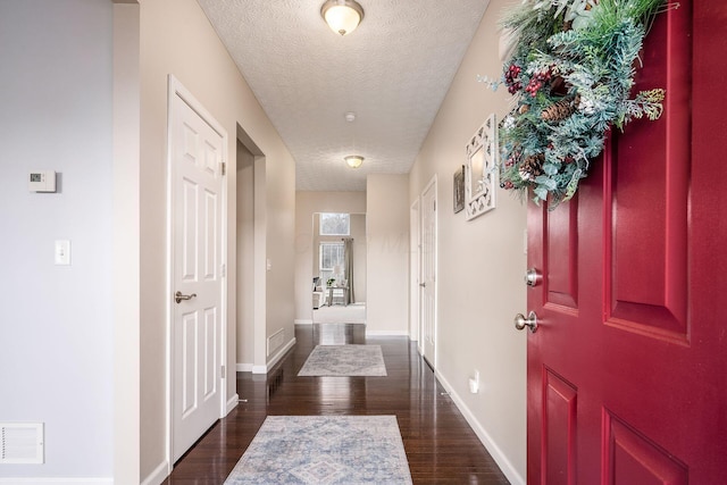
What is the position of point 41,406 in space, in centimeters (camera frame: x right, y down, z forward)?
(-150, 76, 175)

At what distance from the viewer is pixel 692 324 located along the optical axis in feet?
1.89

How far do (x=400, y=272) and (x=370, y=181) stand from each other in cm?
158

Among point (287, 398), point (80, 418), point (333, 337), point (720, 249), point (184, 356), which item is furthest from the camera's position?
point (333, 337)

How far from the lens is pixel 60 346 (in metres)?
1.75

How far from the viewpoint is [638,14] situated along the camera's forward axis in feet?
2.13

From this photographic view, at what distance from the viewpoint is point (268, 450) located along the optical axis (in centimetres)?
220

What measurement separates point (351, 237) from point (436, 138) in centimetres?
795

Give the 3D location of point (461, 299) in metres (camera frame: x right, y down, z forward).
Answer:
(0.75, 0.43, 2.86)

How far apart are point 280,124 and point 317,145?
78 centimetres

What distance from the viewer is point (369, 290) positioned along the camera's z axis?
6082mm

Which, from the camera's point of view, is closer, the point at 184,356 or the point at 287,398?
the point at 184,356

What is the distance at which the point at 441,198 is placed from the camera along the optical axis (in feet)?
12.2

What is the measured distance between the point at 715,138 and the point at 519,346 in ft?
4.62

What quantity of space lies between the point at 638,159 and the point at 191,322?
88.4 inches

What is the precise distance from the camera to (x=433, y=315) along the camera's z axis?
4078 mm

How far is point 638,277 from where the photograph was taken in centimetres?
70

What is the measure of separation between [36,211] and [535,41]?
7.04 ft

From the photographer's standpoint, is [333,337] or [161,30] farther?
[333,337]

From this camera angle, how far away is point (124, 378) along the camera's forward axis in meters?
1.69

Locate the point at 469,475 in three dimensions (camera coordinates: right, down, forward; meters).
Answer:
(0.55, 1.21, 1.96)

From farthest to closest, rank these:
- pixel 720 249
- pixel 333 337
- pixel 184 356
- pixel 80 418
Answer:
pixel 333 337, pixel 184 356, pixel 80 418, pixel 720 249
